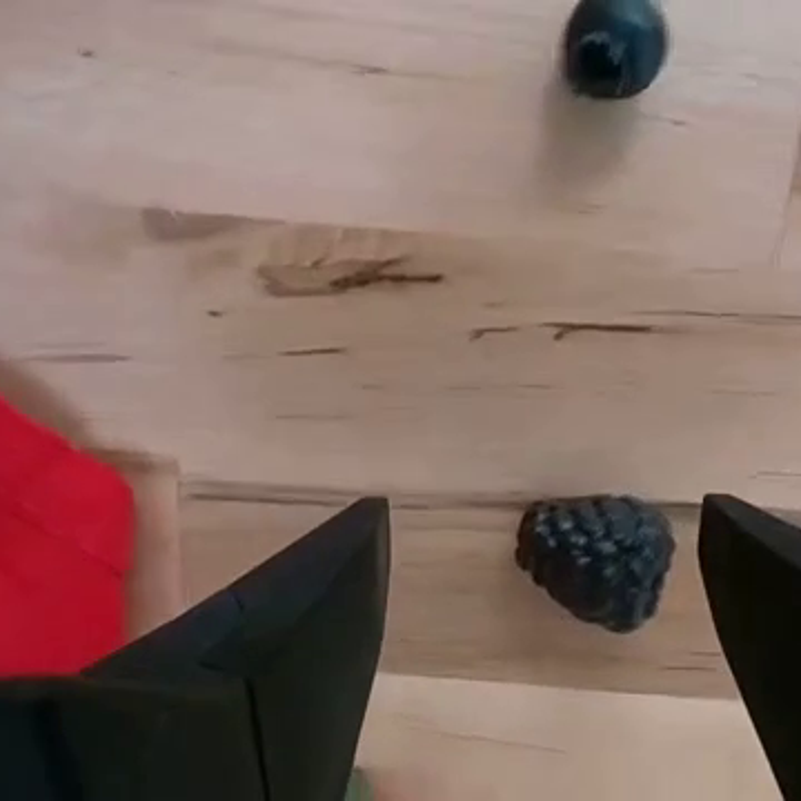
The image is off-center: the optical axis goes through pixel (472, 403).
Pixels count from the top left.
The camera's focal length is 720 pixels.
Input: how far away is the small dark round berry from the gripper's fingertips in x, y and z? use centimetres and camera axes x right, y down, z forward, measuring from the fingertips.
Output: 0.8, -6.8, -0.9
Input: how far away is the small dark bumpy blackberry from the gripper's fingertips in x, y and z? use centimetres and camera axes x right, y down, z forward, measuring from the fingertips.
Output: 0.8, 0.7, 0.9
